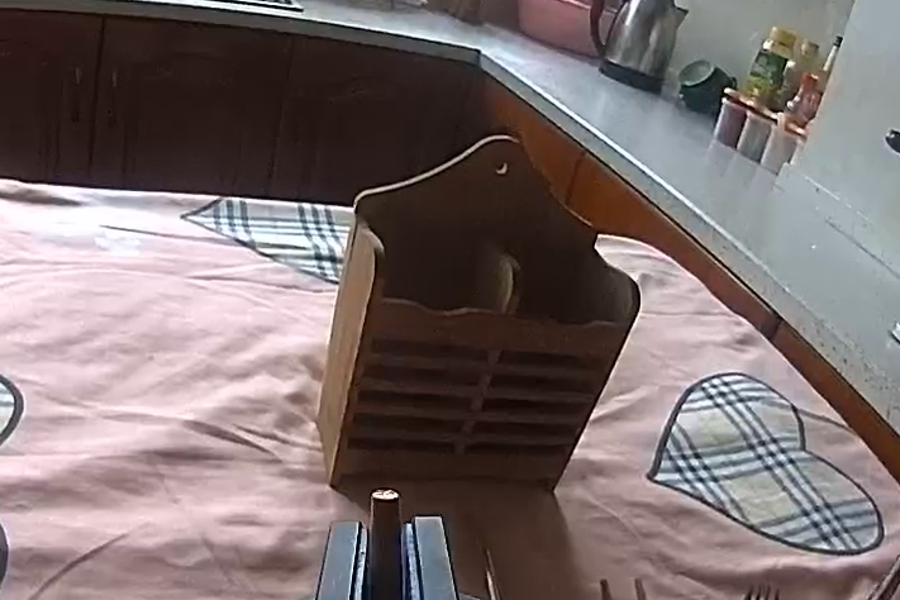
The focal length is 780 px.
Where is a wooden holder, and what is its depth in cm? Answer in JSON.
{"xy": [480, 325], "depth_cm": 38.4}
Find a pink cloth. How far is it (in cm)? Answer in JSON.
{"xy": [157, 491], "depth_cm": 38.3}
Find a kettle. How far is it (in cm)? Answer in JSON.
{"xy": [650, 17], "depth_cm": 149.8}
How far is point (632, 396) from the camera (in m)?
0.566
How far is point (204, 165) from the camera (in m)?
1.468
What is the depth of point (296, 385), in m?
0.487
